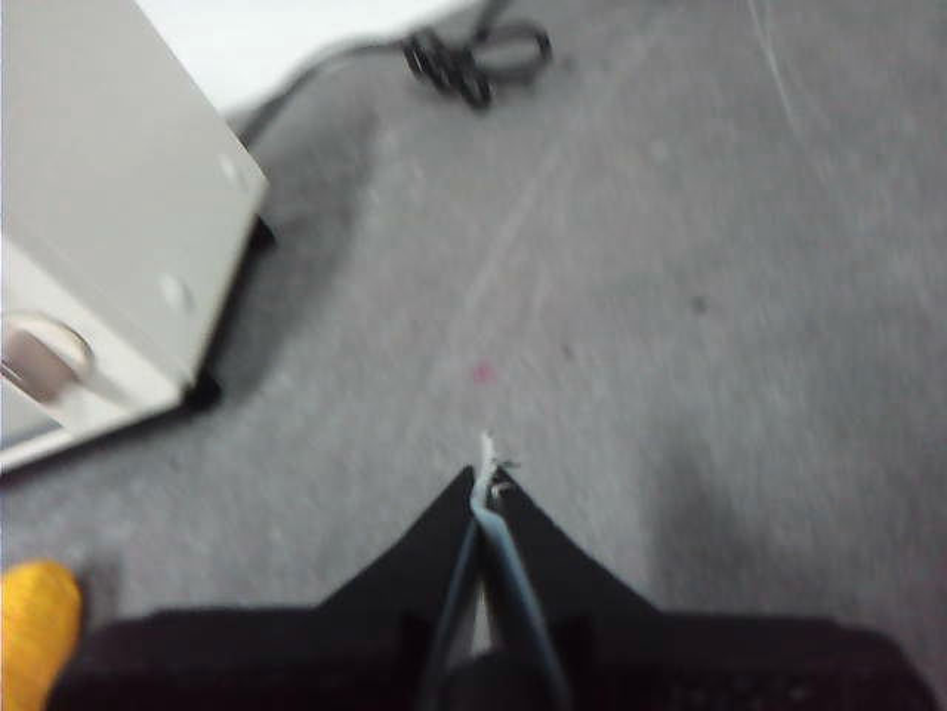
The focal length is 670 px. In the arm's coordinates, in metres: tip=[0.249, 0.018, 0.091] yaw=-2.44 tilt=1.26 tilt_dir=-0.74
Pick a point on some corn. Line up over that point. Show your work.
Corn: at (34, 622)
Going straight down, the gripper lands at: (594, 655)
Gap right in the picture ~ -0.202 m
Gap up in the picture ~ 0.037 m
Picture right, in the arm's axes = (cos(yaw), sin(yaw)) = (cos(-2.44), sin(-2.44)) = (-0.764, -0.645)
Picture up, in the arm's axes = (-sin(yaw), cos(yaw)) = (0.645, -0.764)
Move = gap right * picture right + gap up * picture up = -0.202 * (-0.764, -0.645) + 0.037 * (0.645, -0.764) = (0.178, 0.102) m
Target = tip + move = (0.249, 0.018) + (0.178, 0.102) = (0.427, 0.120) m
Length of the move = sqrt(0.178**2 + 0.102**2) = 0.205 m
Lined up before the move (within 0.02 m)? 0.205 >= 0.02, so no
